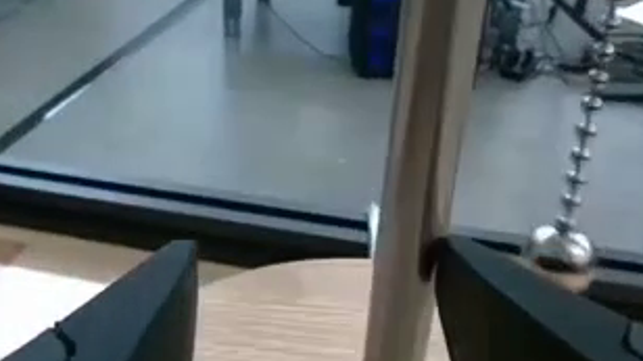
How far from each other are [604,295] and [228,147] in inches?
75.23

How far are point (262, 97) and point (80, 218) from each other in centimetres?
220.1

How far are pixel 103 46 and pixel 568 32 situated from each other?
2084mm

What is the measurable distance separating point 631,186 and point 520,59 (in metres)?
0.900

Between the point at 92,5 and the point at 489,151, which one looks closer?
the point at 489,151

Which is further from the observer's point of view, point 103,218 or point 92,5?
point 92,5

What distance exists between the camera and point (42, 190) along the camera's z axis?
0.250 metres

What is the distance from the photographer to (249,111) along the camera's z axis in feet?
7.625

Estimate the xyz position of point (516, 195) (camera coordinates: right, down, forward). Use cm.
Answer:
(55.8, 4.1, 201.4)

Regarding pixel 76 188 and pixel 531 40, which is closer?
pixel 76 188

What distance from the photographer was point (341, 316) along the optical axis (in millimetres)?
183

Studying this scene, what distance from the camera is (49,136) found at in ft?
6.833

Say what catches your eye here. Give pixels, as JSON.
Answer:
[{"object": "bead chain", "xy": [604, 63]}]

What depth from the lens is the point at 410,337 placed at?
4.75 inches

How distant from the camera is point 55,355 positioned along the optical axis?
0.220 ft

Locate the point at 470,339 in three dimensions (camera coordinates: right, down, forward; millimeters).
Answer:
(20, 21, 94)

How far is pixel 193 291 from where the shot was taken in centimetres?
10.0

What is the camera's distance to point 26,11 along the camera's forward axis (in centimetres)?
312.6
